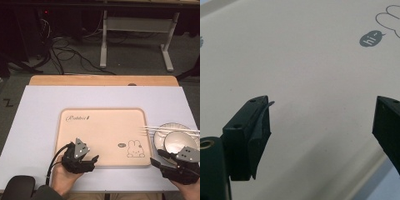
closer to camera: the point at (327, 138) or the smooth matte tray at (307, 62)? the point at (327, 138)
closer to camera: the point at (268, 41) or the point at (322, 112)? the point at (322, 112)
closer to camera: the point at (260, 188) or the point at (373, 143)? the point at (260, 188)
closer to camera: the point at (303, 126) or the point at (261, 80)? the point at (303, 126)
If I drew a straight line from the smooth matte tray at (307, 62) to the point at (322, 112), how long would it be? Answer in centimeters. 7.0 centimeters
